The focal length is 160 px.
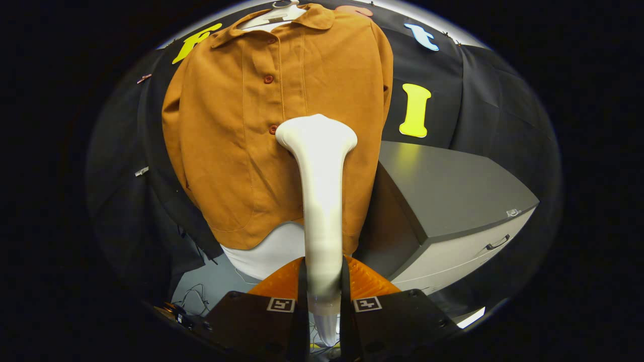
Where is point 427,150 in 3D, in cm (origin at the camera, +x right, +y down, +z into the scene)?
(26.0, -11.1, 35.3)

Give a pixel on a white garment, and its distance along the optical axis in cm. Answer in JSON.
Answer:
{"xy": [266, 254], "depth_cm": 33.5}

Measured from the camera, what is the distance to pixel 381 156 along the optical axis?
28.8 centimetres

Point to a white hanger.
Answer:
[274, 12]

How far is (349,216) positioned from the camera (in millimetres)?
298

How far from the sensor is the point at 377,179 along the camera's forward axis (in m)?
0.271

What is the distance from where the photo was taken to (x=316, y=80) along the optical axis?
0.626ft

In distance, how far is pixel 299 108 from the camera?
8.31 inches

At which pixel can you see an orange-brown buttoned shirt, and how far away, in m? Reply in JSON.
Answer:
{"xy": [241, 130], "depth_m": 0.219}

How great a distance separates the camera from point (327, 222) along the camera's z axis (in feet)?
0.398

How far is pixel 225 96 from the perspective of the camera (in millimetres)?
182

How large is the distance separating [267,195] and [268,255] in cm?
18.2

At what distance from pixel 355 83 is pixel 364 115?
6.1cm

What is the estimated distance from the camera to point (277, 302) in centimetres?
6.2

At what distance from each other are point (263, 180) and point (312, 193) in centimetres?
16.3

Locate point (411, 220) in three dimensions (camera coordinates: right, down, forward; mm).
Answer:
(91, 40, 156)

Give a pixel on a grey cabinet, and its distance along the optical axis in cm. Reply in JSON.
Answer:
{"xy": [453, 191], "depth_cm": 18.8}

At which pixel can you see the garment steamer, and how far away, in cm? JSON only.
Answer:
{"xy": [320, 201], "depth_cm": 12.5}

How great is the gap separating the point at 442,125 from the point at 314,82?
825 mm

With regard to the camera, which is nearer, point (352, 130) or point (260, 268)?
point (352, 130)

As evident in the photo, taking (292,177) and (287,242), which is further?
(287,242)

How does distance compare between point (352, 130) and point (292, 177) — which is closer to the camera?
point (352, 130)

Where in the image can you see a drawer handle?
(497, 243)
